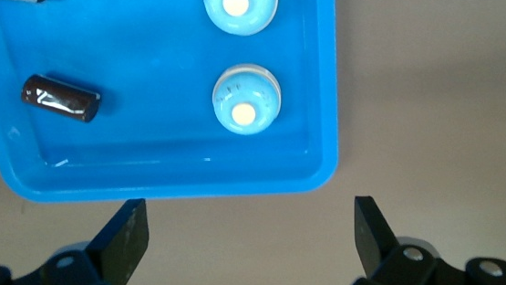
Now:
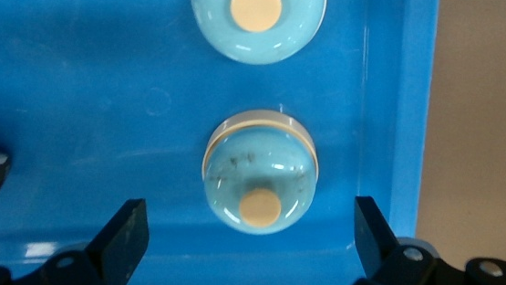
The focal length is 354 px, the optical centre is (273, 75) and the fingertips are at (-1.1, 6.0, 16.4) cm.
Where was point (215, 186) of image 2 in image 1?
[219, 104]
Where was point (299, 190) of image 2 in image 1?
[266, 105]
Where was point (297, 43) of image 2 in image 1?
[261, 22]
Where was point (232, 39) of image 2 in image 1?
[225, 21]
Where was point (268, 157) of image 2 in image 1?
[248, 87]
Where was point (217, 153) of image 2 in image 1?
[220, 86]
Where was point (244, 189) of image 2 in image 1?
[235, 104]
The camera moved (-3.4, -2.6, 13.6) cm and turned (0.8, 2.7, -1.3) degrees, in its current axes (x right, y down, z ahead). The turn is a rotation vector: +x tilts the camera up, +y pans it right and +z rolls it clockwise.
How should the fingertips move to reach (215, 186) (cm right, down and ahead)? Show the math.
In image 1: (219, 104)
Lens distortion: small
With the camera's turn undone = (219, 104) rotated by (-0.8, -2.7, 1.3) degrees = (201, 108)
Shift in y = 108 - 186 = -78 px
Pixels from centre = 108 - 75 = 33 px
Depth = (focal length * move down - pixels from centre * move ahead) / shift = (354 * (-2.6) - 33 * 13.6) / (-78) = (-920.4 - 448.8) / (-78) = -1369.2 / (-78) = 17.6 cm
Right of the camera = (x - centre x) * depth / focal length = (215 - 273) * 17.6 / 354 = -2.9 cm
Down from the camera = (y - centre y) * depth / focal length = (186 - 75) * 17.6 / 354 = 5.5 cm
From the fingertips = (right, down, depth) - fingertips = (-2.9, 5.5, 17.6) - (-1.1, 6.0, 16.4) = (-1.8, -0.5, 1.2) cm
Would the fingertips close on that exact spot? maybe
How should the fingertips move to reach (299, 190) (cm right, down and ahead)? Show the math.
In image 1: (266, 105)
Lens distortion: small
With the camera's turn undone = (266, 105) rotated by (-0.8, -2.7, 1.3) degrees = (249, 110)
Shift in y = 110 - 190 = -80 px
Pixels from centre = 110 - 75 = 35 px
Depth = (focal length * move down - pixels from centre * move ahead) / shift = (354 * (-2.6) - 35 * 13.6) / (-80) = (-920.4 - 476) / (-80) = -1396.4 / (-80) = 17.5 cm
Right of the camera = (x - centre x) * depth / focal length = (299 - 273) * 17.5 / 354 = 1.3 cm
Down from the camera = (y - centre y) * depth / focal length = (190 - 75) * 17.5 / 354 = 5.7 cm
From the fingertips = (right, down, depth) - fingertips = (1.3, 5.7, 17.5) - (-1.1, 6.0, 16.4) = (2.4, -0.3, 1.1) cm
Would the fingertips close on that exact spot? maybe
